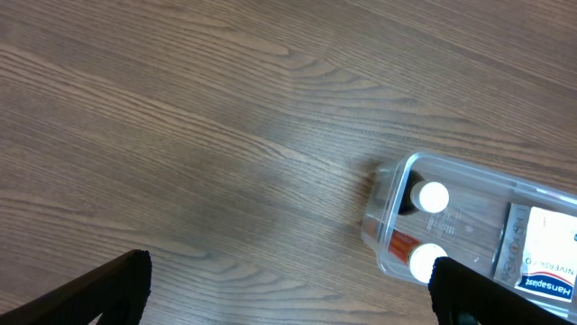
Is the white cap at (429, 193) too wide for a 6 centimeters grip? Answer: no
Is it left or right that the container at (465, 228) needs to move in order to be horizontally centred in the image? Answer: left
